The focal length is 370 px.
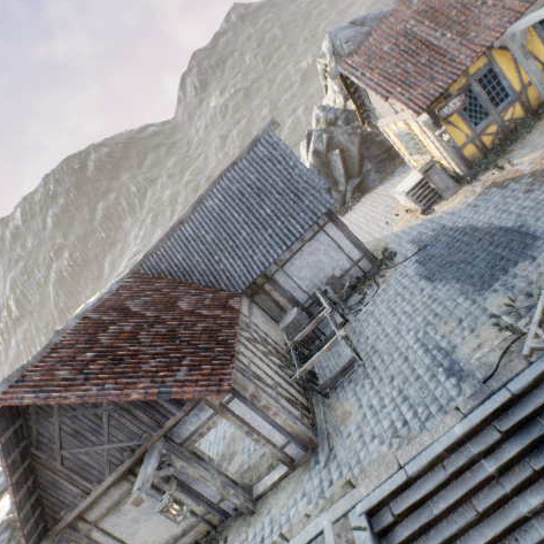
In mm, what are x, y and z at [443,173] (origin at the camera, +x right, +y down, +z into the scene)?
(6214, -3582, 12986)

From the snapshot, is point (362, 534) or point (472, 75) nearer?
point (362, 534)

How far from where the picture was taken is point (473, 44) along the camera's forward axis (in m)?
11.0

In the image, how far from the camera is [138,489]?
22.5 ft

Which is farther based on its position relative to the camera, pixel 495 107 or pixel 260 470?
pixel 495 107

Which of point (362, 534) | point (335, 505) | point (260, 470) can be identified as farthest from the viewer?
point (260, 470)

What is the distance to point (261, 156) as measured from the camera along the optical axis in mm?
12879

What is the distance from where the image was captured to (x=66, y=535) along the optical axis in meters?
9.03

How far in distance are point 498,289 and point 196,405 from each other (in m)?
7.04

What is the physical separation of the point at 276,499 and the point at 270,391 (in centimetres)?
240

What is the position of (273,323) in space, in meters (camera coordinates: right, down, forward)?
(0.07, 1.80, 12.86)

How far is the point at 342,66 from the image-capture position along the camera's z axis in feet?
42.9

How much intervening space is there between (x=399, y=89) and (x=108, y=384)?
1193 centimetres

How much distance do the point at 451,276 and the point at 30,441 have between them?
10341mm

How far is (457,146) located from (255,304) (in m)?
8.71

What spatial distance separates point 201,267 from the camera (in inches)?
514

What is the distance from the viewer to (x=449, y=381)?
23.3 feet

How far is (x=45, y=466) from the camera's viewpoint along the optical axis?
811 cm

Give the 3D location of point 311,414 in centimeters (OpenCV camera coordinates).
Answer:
(103, 367, 949)

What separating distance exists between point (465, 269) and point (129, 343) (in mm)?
8447

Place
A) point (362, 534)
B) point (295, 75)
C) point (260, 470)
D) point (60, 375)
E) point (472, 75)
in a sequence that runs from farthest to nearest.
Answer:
1. point (295, 75)
2. point (472, 75)
3. point (260, 470)
4. point (60, 375)
5. point (362, 534)

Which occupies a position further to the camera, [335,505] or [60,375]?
[60,375]

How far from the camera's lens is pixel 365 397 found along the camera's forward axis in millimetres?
8617
